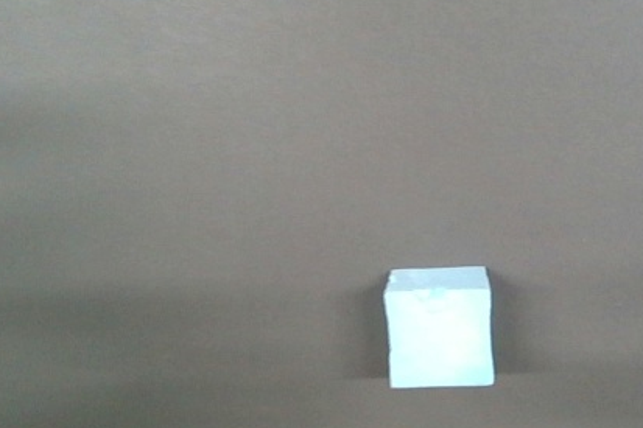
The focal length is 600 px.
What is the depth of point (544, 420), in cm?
41.9
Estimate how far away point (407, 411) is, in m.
0.421
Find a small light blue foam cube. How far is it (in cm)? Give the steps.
Position in the image: (438, 308)
Endpoints: (389, 330), (489, 325)
Size in the image = √((489 - 389)² + (330 - 325)²) = 100 px
Physical size ≈ 5.6 cm
Distance = focal length × physical size / size in the image = 600 × 5.6 / 100 = 33.6 cm
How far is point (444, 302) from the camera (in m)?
0.339
